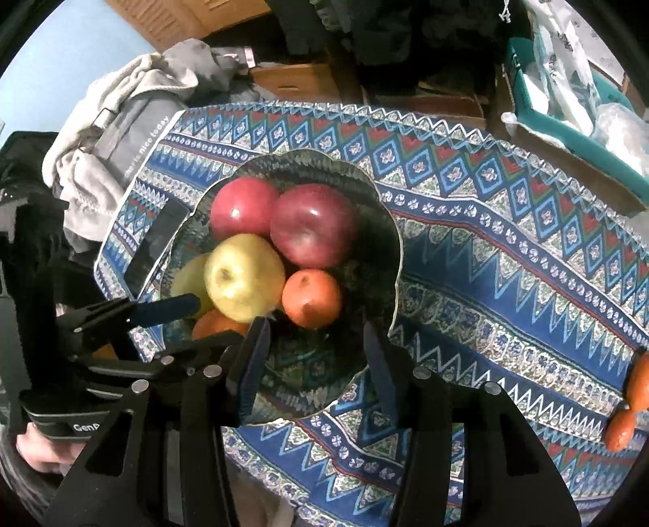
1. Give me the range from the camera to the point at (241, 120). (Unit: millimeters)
315 mm
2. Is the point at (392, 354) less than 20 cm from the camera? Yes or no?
yes
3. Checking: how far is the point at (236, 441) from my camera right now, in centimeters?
18.8 cm
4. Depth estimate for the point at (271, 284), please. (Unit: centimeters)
17.9 cm
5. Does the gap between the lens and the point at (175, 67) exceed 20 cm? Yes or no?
yes
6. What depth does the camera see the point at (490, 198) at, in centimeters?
15.8 cm
